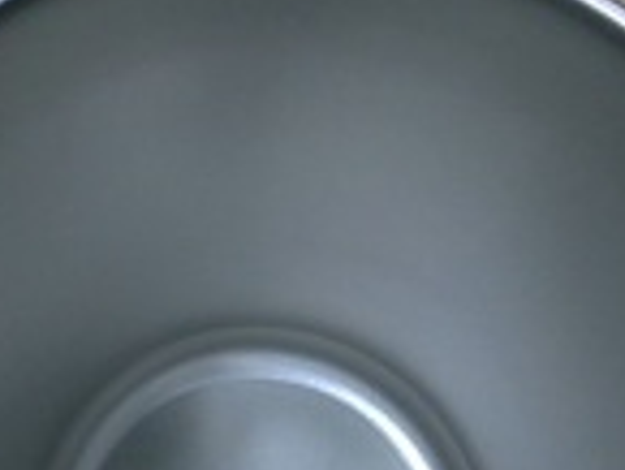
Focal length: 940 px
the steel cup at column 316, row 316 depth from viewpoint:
10.1 cm
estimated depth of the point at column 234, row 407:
10.1 cm
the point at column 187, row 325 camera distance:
9.9 cm
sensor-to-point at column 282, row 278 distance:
9.8 cm
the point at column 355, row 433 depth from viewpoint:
10.1 cm
